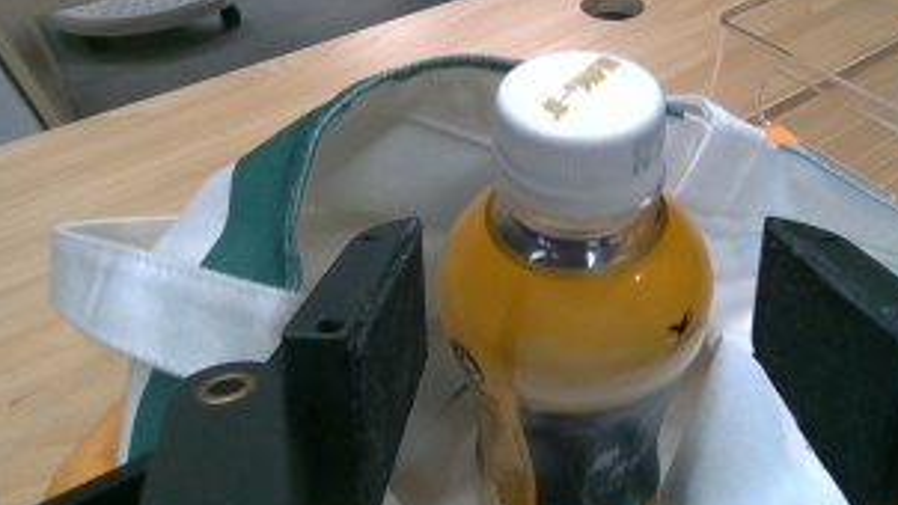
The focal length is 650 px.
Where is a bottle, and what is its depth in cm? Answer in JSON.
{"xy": [572, 259], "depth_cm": 11.8}
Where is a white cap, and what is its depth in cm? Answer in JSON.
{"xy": [578, 120], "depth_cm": 10.3}
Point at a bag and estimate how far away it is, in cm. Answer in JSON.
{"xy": [179, 286], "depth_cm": 14.3}
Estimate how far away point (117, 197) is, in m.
0.348
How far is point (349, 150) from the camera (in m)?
0.173
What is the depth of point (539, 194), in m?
0.109
